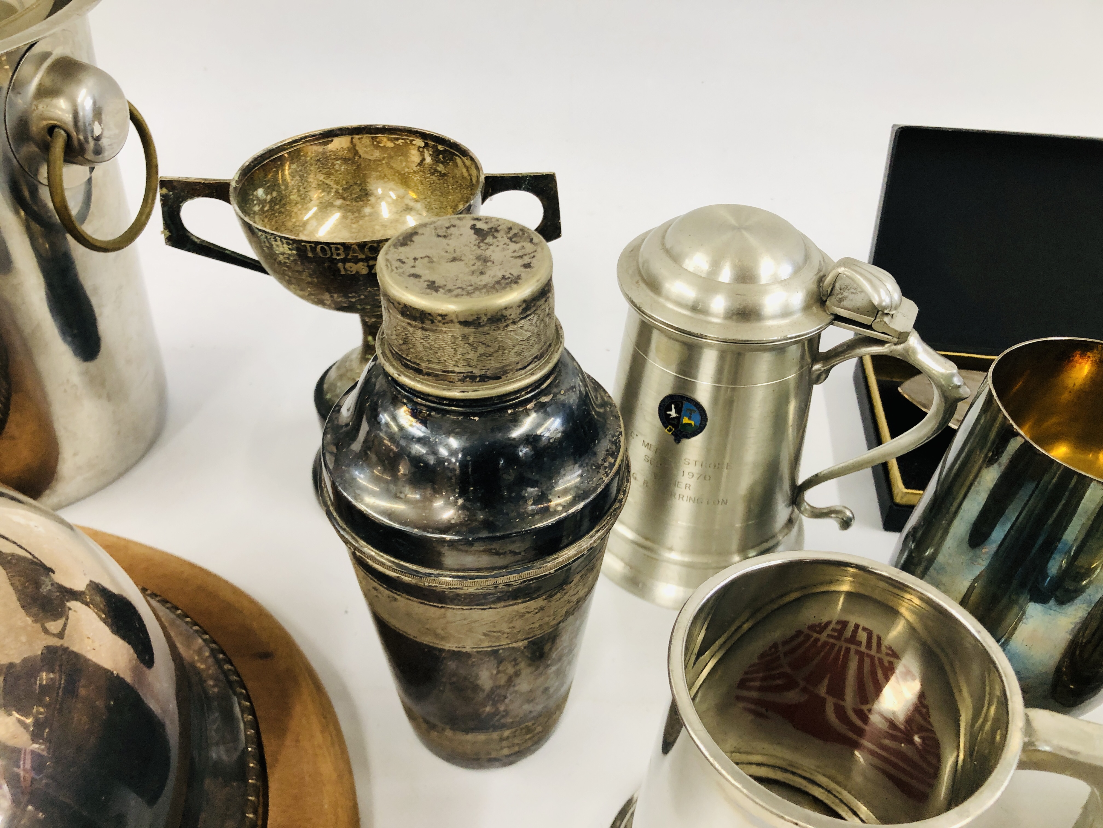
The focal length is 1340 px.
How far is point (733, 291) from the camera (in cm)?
52.2
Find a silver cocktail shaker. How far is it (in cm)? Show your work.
Position in the image: (475, 485)
Opposite edges: (462, 215), (489, 763)
Span in pixels = √((489 − 462)² + (763 − 215)²) = 549 px
Physical span ≈ 18.3 cm
Distance = focal length × physical span ÷ span in pixels = 1340 × 18.3 ÷ 549 = 44.7 cm
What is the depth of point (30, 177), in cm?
54.5
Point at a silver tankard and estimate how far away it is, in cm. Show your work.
Position in the image: (739, 390)
Opposite edges: (660, 602), (799, 234)
Span in pixels = √((799 − 660)² + (602 − 234)²) = 393 px
Physical span ≈ 16.2 cm
Distance = focal length × physical span ÷ span in pixels = 1340 × 16.2 ÷ 393 = 55.2 cm
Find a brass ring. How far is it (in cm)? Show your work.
Position in the image: (63, 201)
Opposite edges: (80, 243), (133, 105)
Span in pixels = √((133 − 80)² + (243 − 105)²) = 148 px
Physical span ≈ 6.2 cm
Distance = focal length × physical span ÷ span in pixels = 1340 × 6.2 ÷ 148 = 56.1 cm
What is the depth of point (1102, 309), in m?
0.731
